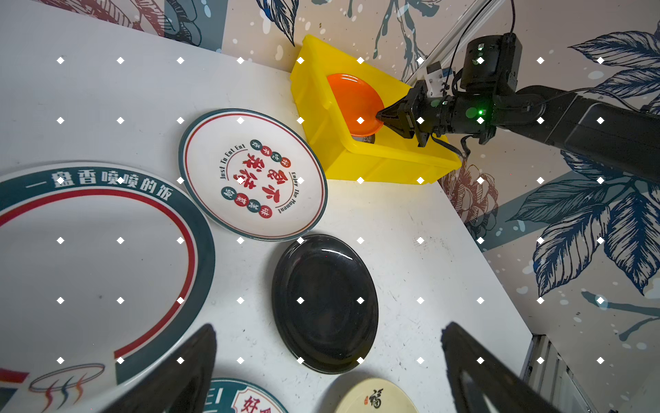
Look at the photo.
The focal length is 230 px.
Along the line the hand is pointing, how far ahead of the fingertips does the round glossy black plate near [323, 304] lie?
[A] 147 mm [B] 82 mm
[A]
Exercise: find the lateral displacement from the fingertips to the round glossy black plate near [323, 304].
Left 4 mm.
